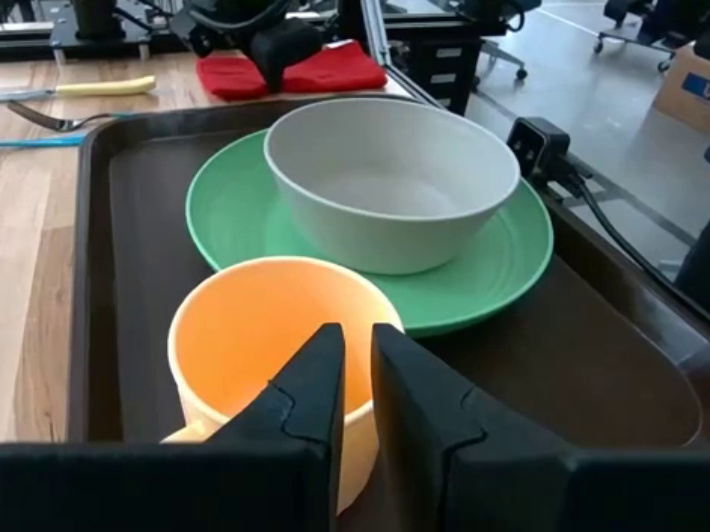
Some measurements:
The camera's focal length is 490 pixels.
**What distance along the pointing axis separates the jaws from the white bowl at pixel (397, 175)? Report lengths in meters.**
0.319 m

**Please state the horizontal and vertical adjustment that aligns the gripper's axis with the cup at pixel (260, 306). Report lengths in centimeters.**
3.6 cm left, 3.6 cm down

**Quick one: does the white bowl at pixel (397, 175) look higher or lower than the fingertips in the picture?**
higher

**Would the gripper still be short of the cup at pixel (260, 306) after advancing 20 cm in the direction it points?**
no

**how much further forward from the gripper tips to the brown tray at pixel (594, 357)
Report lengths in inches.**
6.5 in

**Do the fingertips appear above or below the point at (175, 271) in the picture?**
below

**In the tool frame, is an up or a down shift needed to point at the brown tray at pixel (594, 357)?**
down

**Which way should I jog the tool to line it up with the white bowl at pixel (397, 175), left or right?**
right

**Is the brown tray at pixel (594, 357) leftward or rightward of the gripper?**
right

